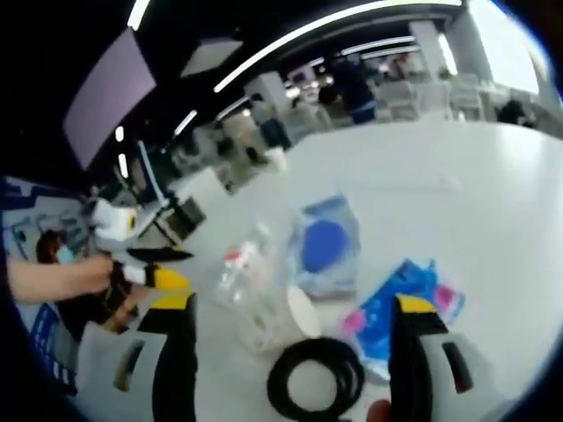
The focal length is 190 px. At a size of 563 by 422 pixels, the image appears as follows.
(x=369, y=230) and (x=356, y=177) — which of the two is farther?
(x=356, y=177)

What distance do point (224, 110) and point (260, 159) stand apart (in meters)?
1.86

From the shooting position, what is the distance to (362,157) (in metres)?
0.54

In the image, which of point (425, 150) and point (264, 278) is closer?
point (264, 278)

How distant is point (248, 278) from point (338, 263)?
0.541ft

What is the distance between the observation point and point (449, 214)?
23.5 centimetres

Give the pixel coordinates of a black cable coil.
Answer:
[315,377]

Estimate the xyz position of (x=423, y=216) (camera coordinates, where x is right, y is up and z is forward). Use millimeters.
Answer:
(230, -3, 265)

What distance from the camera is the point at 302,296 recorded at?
0.21 metres

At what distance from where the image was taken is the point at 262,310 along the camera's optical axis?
18.5 cm

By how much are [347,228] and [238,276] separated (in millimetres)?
201

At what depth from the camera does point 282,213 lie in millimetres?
464

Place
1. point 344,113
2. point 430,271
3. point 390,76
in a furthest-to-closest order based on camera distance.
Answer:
point 390,76, point 344,113, point 430,271

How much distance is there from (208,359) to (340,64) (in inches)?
92.68

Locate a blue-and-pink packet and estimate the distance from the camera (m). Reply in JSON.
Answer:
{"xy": [376, 315], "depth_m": 0.177}

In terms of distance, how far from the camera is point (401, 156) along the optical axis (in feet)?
1.47

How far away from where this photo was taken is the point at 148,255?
25.4cm

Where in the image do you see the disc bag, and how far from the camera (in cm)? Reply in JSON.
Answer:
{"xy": [324, 246], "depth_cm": 30.1}

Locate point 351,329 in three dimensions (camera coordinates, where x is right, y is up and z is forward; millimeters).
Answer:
(68, -129, 174)

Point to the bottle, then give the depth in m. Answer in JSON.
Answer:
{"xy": [246, 289], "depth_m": 0.304}

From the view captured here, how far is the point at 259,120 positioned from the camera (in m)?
3.24
